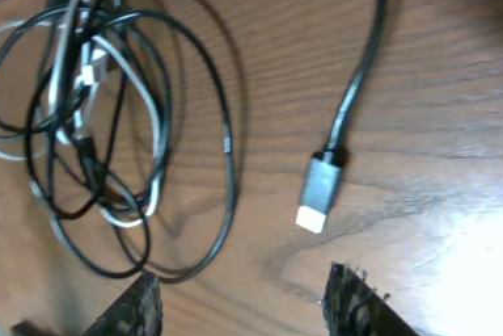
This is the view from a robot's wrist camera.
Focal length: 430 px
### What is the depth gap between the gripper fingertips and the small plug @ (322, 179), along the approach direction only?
97 mm

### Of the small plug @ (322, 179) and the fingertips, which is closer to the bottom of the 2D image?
the fingertips

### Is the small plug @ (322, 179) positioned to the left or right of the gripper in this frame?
right

